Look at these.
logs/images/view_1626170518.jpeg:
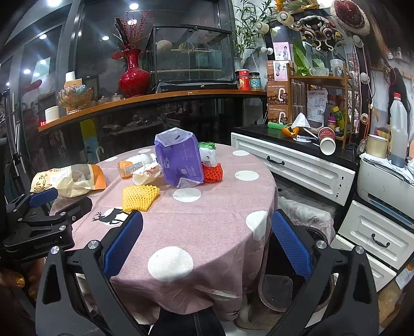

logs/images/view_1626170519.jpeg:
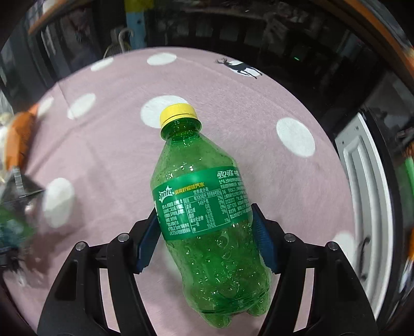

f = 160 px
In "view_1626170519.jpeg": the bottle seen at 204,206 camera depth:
8.2 centimeters
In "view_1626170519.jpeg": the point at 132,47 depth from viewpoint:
57.4 centimeters
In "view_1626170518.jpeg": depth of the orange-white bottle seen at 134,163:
49.4 centimeters
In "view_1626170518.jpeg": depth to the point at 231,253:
22.8 centimeters
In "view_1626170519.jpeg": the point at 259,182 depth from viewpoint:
17.5 centimeters
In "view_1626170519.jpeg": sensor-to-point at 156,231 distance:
9.6 centimeters
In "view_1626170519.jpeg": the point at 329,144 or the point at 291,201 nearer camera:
the point at 291,201
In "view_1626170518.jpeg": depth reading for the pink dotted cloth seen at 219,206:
33.4 centimeters
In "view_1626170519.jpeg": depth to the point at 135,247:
6.9 centimeters
